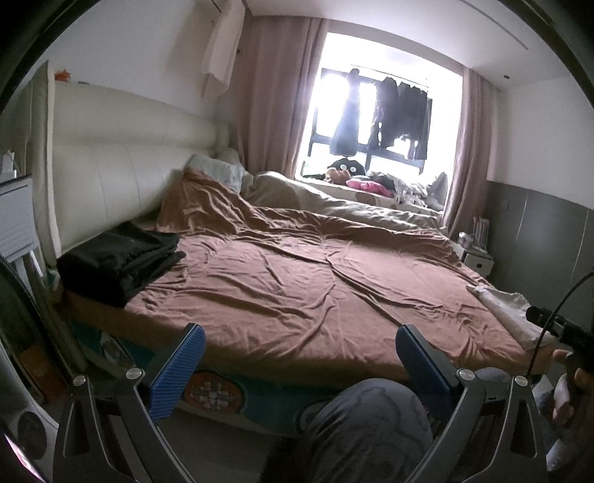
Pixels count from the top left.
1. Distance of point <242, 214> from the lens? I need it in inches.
Around 42.5 in.
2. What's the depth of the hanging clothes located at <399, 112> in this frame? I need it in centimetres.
Around 189.5 cm.
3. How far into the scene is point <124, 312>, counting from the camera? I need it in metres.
Around 0.368 m.
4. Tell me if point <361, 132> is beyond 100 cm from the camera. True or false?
True.
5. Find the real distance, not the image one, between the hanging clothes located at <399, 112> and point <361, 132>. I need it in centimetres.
Around 50.3 cm.
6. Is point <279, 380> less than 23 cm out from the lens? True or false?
False.
